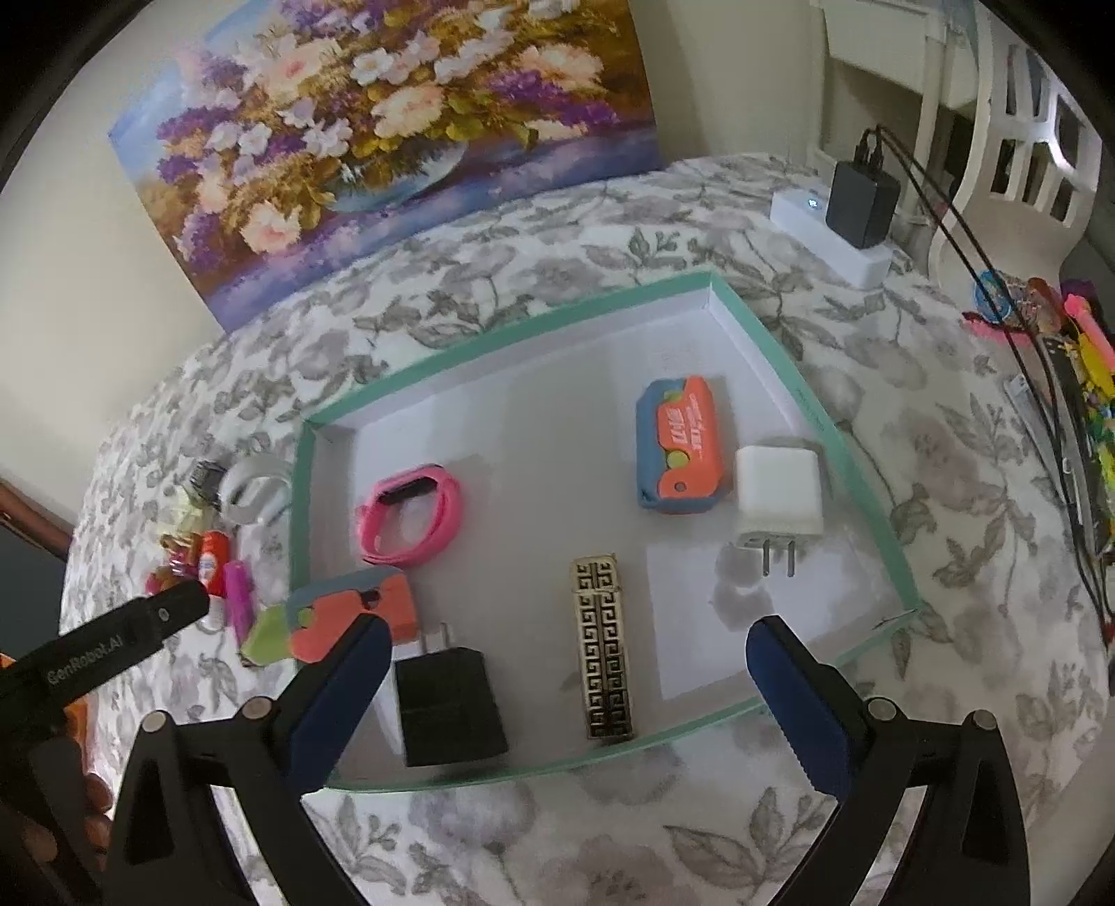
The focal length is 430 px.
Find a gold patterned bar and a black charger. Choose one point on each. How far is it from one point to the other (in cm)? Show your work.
Gold patterned bar: at (603, 656), depth ≈ 17.1 cm
Black charger: at (450, 704), depth ≈ 16.1 cm
Gap in the image plane ≈ 6.8 cm
Depth gap = 17.1 − 16.1 = 1.0 cm
Total distance = √(gap in the image plane² + depth gap²) = √(6.8² + 1.0²) = 6.9 cm
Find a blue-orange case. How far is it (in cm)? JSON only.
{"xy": [683, 444], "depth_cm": 19.8}
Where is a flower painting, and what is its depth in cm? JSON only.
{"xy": [391, 140], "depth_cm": 30.2}
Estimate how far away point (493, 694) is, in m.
0.18
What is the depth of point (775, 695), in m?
0.09
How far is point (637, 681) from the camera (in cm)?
17.8
